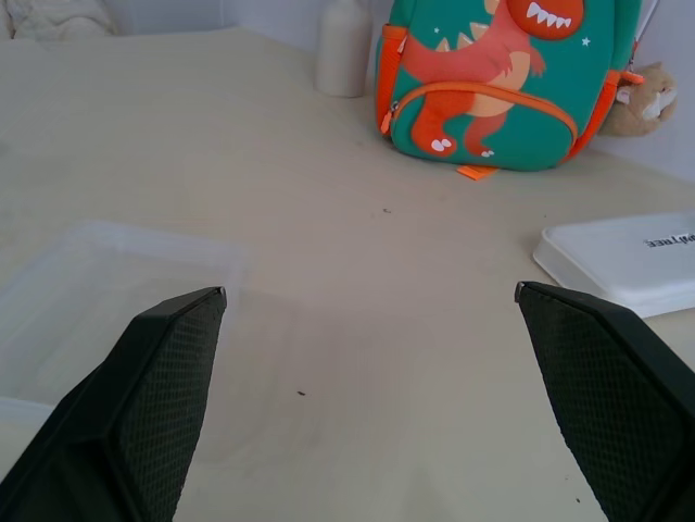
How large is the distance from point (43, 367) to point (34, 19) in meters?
1.177

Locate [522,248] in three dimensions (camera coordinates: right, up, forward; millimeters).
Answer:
(156, 10, 360)

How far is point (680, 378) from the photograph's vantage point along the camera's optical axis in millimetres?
61

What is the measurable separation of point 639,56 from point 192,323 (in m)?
0.618

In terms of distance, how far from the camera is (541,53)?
0.430m

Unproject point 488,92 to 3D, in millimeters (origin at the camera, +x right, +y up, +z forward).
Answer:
(153, 171, 436)

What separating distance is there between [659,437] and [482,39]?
455 millimetres

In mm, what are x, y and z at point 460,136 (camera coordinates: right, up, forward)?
(129, 131, 452)

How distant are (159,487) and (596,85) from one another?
527 mm

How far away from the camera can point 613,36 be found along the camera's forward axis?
1.396 ft

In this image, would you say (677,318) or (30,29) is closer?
(677,318)

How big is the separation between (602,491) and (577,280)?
0.900ft

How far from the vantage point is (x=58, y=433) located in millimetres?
55

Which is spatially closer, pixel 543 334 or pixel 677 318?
pixel 543 334

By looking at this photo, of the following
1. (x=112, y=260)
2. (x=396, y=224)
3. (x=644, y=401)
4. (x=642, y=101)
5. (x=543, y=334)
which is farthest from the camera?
(x=642, y=101)

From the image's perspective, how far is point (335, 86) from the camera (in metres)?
0.608

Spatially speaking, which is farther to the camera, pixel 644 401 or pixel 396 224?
pixel 396 224

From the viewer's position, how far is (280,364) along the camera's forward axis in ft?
0.774

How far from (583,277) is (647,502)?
0.279 metres

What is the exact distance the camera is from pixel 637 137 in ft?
1.738

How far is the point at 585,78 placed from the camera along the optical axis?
0.438 m

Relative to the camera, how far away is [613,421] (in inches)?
2.71

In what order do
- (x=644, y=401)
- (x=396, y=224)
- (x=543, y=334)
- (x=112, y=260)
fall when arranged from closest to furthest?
(x=644, y=401) → (x=543, y=334) → (x=112, y=260) → (x=396, y=224)
